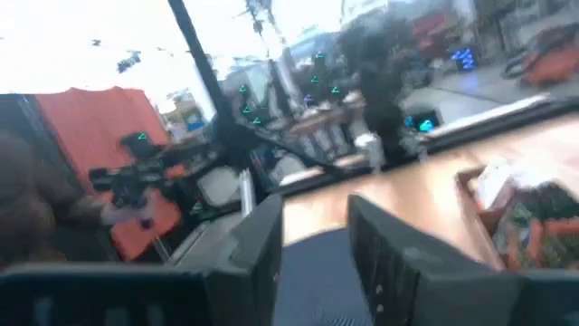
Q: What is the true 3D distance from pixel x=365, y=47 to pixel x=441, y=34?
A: 463 cm
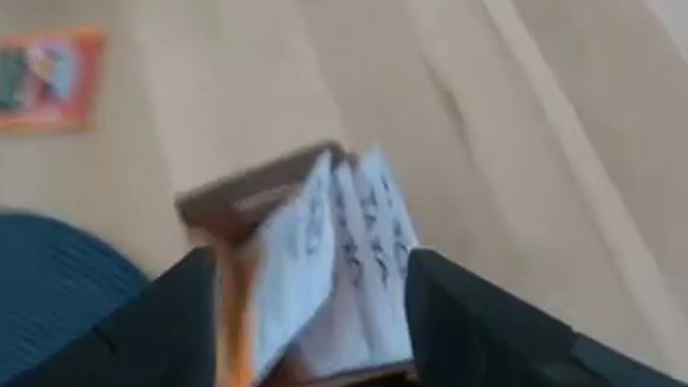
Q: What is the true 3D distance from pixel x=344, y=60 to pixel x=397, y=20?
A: 3 cm
